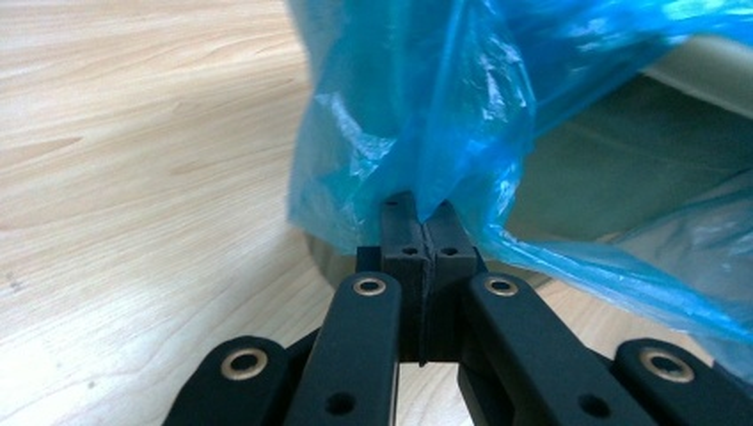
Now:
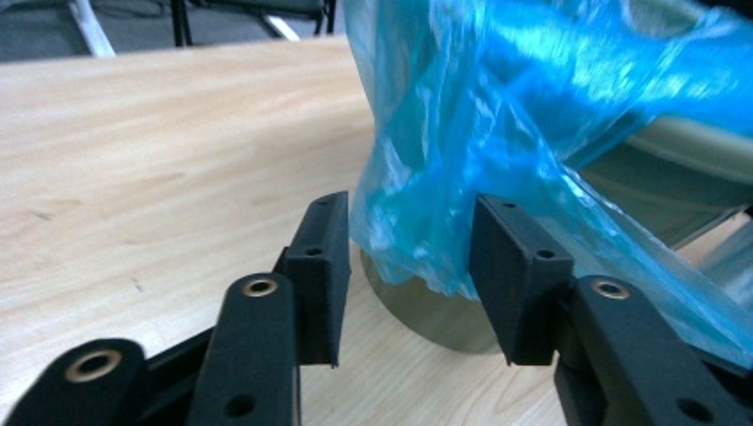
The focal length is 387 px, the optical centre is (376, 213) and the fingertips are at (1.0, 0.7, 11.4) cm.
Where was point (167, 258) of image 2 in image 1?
[56, 245]
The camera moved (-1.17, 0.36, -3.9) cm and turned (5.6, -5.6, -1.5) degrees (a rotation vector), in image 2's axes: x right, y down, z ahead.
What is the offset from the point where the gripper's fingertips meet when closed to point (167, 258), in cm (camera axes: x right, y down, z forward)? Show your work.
Match in image 1: (56, 245)
Lens distortion: small
With the camera's turn undone = (56, 245) rotated by (-5.6, 5.6, 1.5) degrees = (111, 272)
Parallax in x = 111 - 167 = -56 px
Pixels from centre = 111 - 376 = -265 px
Depth = (focal length * move right - pixels from centre * move ahead) / parallax = (387 * (-1.17) - (-265) * (-3.9)) / (-56) = (-452.79 - 1033.5) / (-56) = -1486.29 / (-56) = 26.5 cm
Right of the camera = (x - centre x) * depth / focal length = (167 - 376) * 26.5 / 387 = -14.3 cm
Down from the camera = (y - centre y) * depth / focal length = (258 - 213) * 26.5 / 387 = 3.1 cm
From the fingertips = (right, down, depth) - fingertips = (-14.3, 3.1, 26.5) - (1.0, 0.7, 11.4) = (-15.3, 2.4, 15.1) cm
Would closing now pinch that exact spot? no
